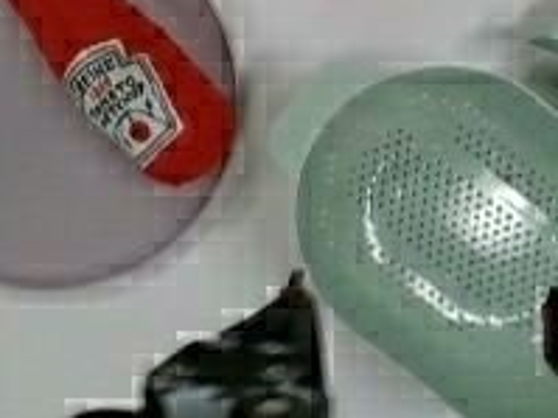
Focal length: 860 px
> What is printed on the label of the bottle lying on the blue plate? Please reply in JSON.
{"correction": "The plate is not blue; it is a greyish purple.", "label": "Heinz Tomato Ketchup"}
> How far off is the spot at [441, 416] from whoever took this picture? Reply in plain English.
The depth at the spot at [441, 416] is 60.2 cm.
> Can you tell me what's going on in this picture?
A red ketchup bottle rests on a greyish-purple round plate beside a pale green strainer on a white surface, with a dark gripper-like shape at the bottom.
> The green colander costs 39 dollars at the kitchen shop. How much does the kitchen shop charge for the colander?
39 dollars
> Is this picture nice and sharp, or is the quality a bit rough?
Rough, with blurry, blocky compression
